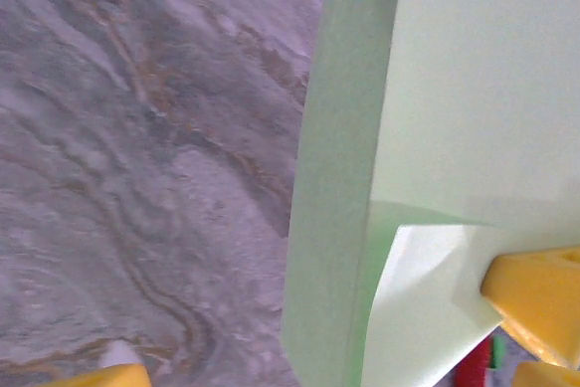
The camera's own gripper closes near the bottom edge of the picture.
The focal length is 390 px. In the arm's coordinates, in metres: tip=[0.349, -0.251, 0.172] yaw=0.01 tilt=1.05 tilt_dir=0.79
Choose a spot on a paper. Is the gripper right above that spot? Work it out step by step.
Paper: pixel (468, 126)
Spot straight below the gripper: (82, 352)
Offset right in the image ≈ 0.031 m
Offset up in the image ≈ 0.070 m
Image right, in the arm's axes = (cos(yaw), sin(yaw)) = (cos(0.01), sin(0.01)) = (1.000, 0.010)
Image up, in the arm's axes = (-sin(yaw), cos(yaw)) = (-0.010, 1.000)
Move = offset right × image right + offset up × image up = 0.031 × (1.000, 0.010) + 0.070 × (-0.010, 1.000) = (0.030, 0.070) m
New position = tip + move = (0.349, -0.251) + (0.030, 0.070) = (0.379, -0.181) m
Distance to move = √(0.030² + 0.070²) = 0.076 m
Lined up (within 0.02 m)? 0.076 ≥ 0.02, so no
